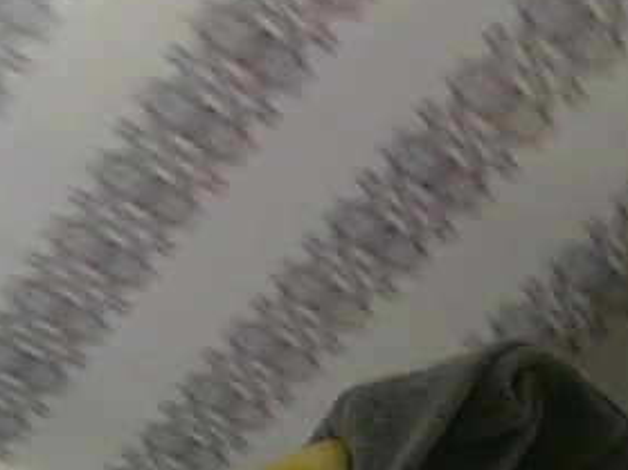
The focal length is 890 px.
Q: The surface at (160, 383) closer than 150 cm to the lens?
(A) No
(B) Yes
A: B
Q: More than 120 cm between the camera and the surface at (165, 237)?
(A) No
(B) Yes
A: A
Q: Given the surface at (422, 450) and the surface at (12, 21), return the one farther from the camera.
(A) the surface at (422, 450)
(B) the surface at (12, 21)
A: B
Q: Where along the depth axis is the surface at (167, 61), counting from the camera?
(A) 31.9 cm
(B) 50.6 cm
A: B
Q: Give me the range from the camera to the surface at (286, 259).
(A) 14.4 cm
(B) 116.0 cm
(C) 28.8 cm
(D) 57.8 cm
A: D
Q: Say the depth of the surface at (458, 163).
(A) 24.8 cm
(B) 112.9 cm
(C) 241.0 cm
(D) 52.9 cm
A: D
